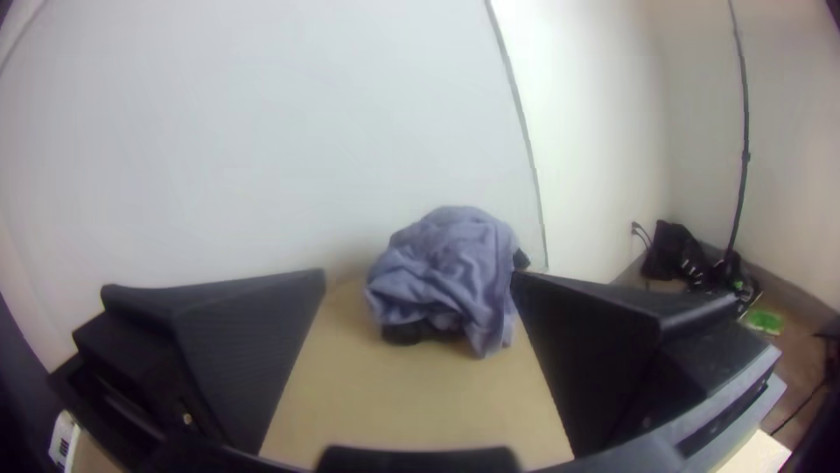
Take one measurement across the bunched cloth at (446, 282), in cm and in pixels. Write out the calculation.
Real span ≈ 19.4 cm
Edge pixels: (437, 340), (458, 207)
Span in the image = √((458 − 437)² + (340 − 207)²) = 135 px
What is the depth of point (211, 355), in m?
0.045
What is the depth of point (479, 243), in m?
0.393
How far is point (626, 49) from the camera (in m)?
0.858
